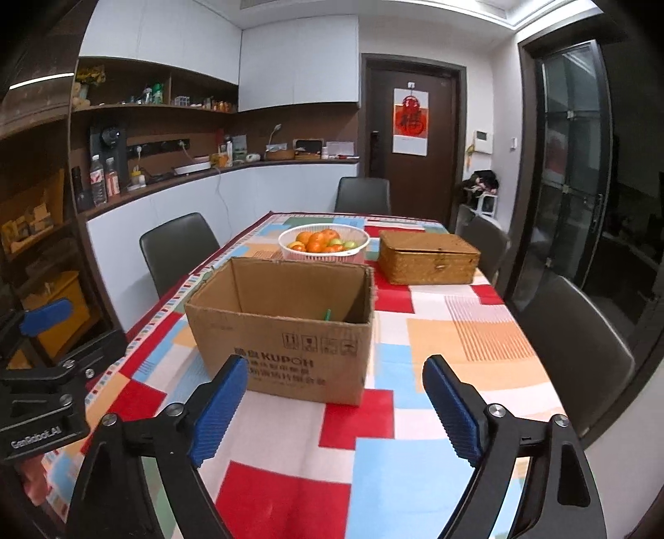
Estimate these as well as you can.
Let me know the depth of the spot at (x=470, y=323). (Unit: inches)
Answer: ~18.8 inches.
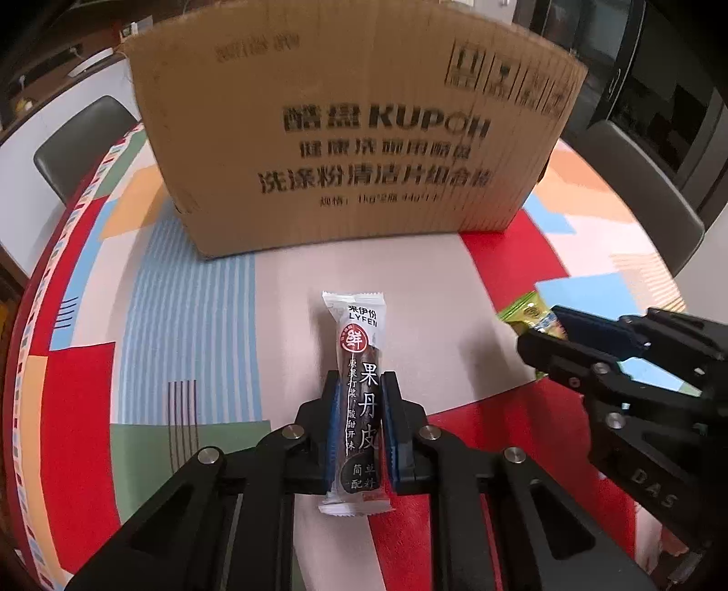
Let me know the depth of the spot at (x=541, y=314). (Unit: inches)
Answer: ~4.6 inches.
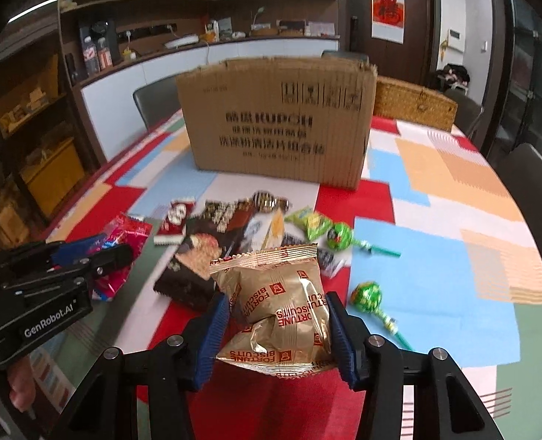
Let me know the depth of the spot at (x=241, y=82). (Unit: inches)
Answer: ~8.3 inches.
